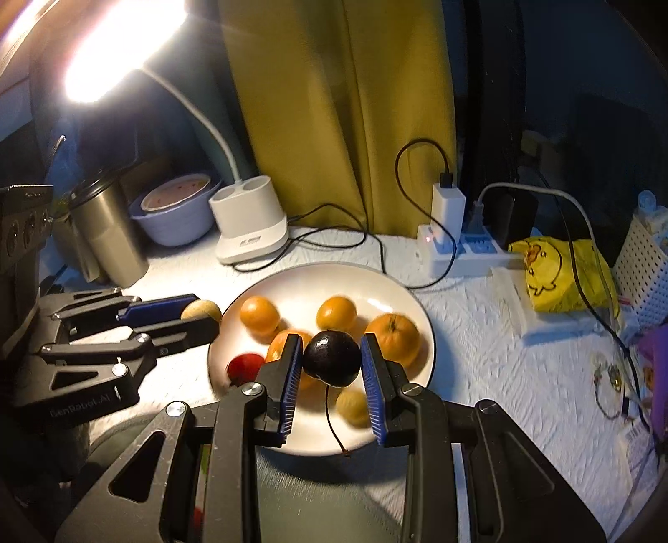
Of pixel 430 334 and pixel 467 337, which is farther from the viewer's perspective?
pixel 467 337

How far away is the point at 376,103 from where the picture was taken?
0.737ft

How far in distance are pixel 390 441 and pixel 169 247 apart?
0.421 m

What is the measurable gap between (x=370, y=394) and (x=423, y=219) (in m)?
0.264

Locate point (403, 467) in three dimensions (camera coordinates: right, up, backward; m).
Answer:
(0.049, -0.130, -0.131)

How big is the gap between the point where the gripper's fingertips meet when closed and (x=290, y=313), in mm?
116

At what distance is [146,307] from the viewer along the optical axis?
0.441 feet

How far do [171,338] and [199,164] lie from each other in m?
0.387

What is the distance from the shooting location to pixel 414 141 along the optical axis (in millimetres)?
237

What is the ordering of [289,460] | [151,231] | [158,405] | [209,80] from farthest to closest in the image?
1. [151,231]
2. [209,80]
3. [158,405]
4. [289,460]

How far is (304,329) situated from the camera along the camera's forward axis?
8.88 inches

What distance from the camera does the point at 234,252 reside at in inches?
12.27

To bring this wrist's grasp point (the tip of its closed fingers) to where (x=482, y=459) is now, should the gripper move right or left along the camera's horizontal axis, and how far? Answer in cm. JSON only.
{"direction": "right", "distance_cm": 4.0}

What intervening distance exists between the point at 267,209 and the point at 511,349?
32.6 cm

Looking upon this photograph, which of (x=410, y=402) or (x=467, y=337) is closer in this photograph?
(x=410, y=402)

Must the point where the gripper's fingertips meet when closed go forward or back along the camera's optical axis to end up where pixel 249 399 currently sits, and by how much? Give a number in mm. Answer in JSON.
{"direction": "back", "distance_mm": 59}

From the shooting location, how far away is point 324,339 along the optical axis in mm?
117

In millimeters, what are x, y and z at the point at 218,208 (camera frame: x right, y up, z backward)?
(-149, 87, -313)

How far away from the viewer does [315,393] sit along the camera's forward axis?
178 mm

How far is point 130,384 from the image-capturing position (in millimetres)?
75

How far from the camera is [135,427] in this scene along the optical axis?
0.148 metres

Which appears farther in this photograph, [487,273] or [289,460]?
[487,273]

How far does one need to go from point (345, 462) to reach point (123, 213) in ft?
1.213

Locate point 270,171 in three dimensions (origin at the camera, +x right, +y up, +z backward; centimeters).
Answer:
(-8.3, 14.0, -33.1)

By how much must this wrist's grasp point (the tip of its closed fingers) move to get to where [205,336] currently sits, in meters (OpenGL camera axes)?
(-0.074, 0.000, -0.006)

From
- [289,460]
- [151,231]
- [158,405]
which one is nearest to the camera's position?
[289,460]

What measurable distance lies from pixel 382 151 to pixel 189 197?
25.8 centimetres
